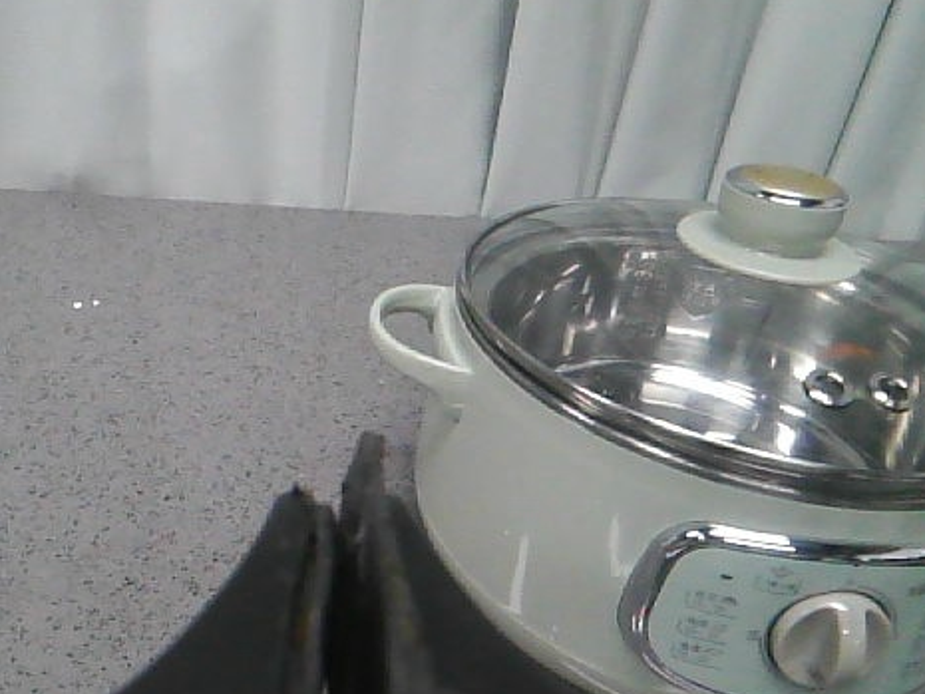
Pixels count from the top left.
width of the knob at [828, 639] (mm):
41
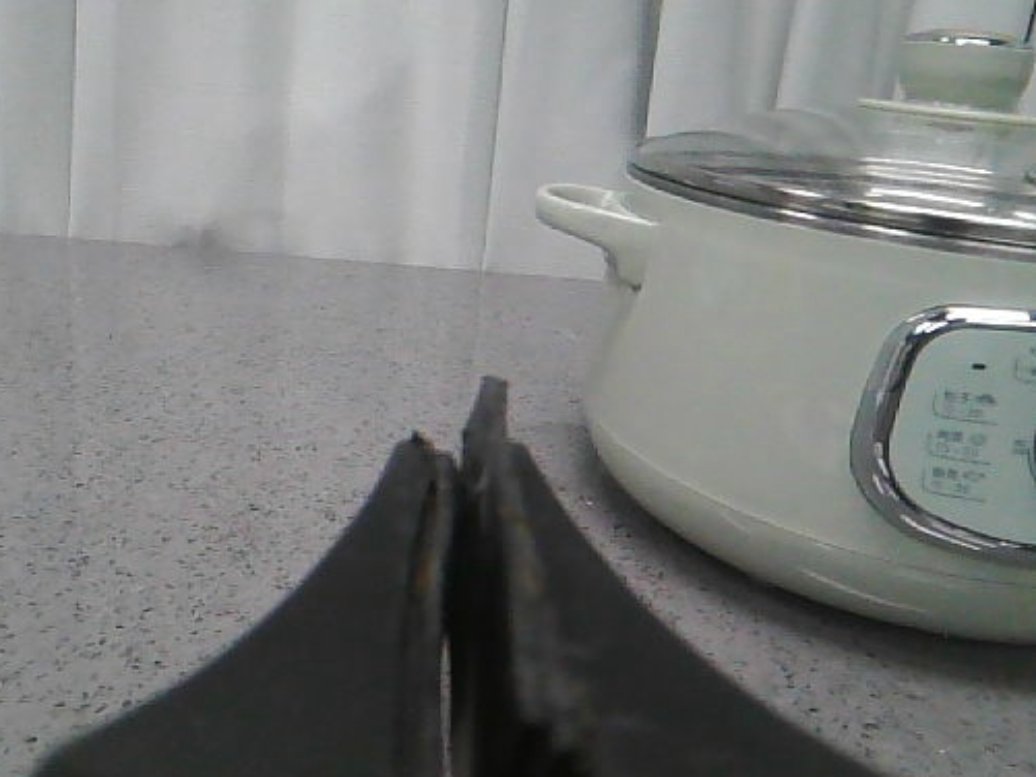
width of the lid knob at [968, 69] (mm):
26
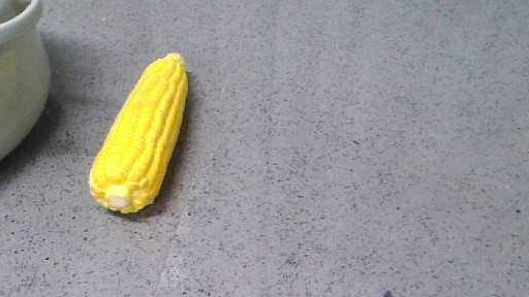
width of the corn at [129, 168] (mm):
46
